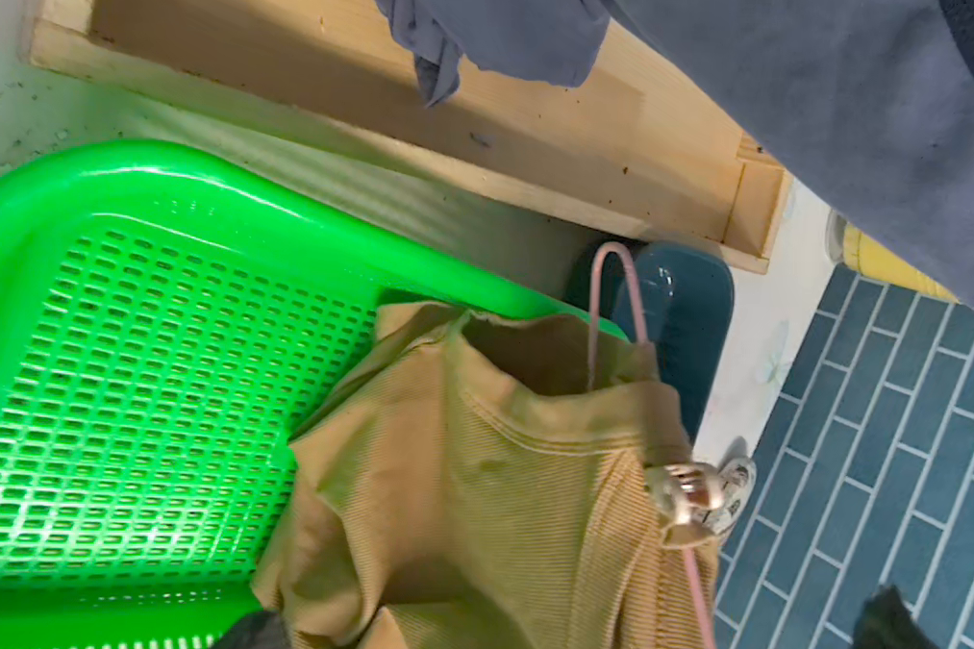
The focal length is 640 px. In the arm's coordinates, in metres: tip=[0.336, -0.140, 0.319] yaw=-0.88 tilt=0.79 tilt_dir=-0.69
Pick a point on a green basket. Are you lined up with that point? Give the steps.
Green basket: pixel (140, 301)
Where the gripper would land if lowered vertically: (109, 209)
Offset right in the picture ≈ 0.005 m
Offset up in the picture ≈ -0.044 m
Picture right, in the arm's axes = (cos(yaw), sin(yaw)) = (cos(-0.88), sin(-0.88)) = (0.637, -0.771)
Picture up, in the arm's axes = (-sin(yaw), cos(yaw)) = (0.771, 0.637)
Move = offset right × picture right + offset up × picture up = 0.005 × (0.637, -0.771) + (-0.044) × (0.771, 0.637) = (-0.031, -0.032) m
Target = tip + move = (0.336, -0.140) + (-0.031, -0.032) = (0.305, -0.172) m
Distance to move = √((-0.031)² + (-0.032)²) = 0.045 m
Lined up (within 0.02 m)? 0.045 ≥ 0.02, so no
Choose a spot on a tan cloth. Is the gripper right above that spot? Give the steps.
Tan cloth: pixel (474, 582)
Where the gripper would land if lowered vertically: (109, 209)
Offset right in the picture ≈ 0.094 m
Offset up in the picture ≈ -0.171 m
Picture right, in the arm's axes = (cos(yaw), sin(yaw)) = (cos(-0.88), sin(-0.88)) = (0.637, -0.771)
Picture up, in the arm's axes = (-sin(yaw), cos(yaw)) = (0.771, 0.637)
Move = offset right × picture right + offset up × picture up = 0.094 × (0.637, -0.771) + (-0.171) × (0.771, 0.637) = (-0.072, -0.181) m
Target = tip + move = (0.336, -0.140) + (-0.072, -0.181) = (0.264, -0.321) m
Distance to move = √((-0.072)² + (-0.181)²) = 0.195 m
Lined up (within 0.02 m)? 0.195 ≥ 0.02, so no
